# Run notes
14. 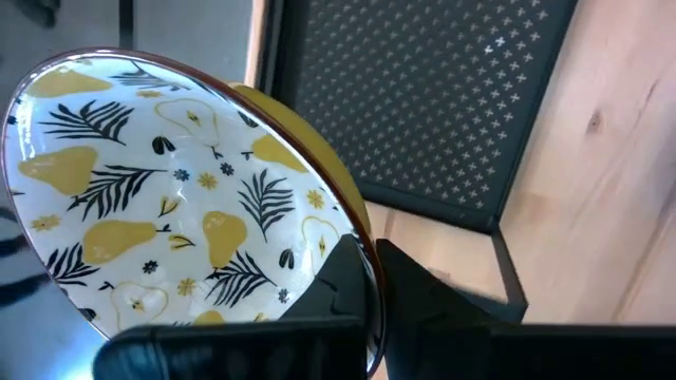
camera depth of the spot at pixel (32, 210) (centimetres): 12.3
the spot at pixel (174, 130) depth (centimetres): 12.9
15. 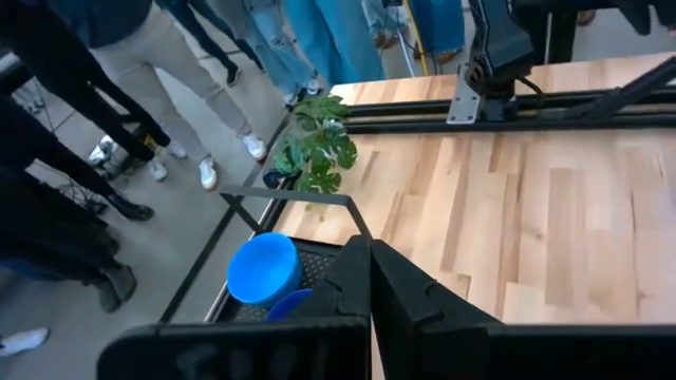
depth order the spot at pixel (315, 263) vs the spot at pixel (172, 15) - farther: spot at pixel (172, 15)
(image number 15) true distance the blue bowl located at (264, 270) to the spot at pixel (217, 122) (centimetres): 252.4
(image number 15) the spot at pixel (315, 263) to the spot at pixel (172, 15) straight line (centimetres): 271.8
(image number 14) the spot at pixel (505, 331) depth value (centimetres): 3.6
